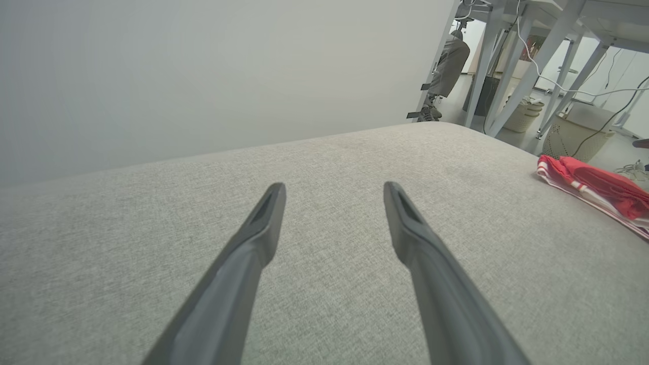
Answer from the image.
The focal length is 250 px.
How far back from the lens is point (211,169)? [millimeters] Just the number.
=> 254
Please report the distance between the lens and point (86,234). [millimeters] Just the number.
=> 160
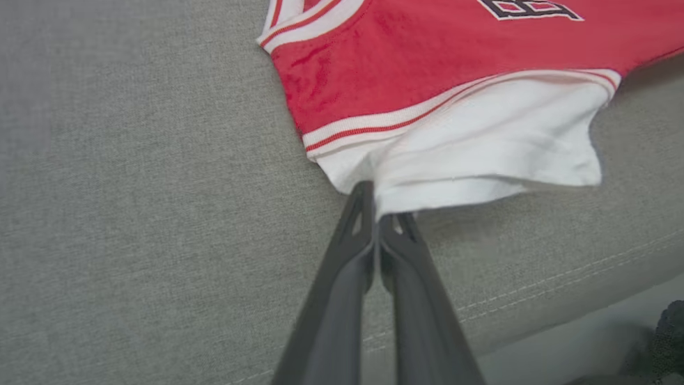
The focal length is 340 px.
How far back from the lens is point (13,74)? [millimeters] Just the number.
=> 203
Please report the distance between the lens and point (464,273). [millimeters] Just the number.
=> 184
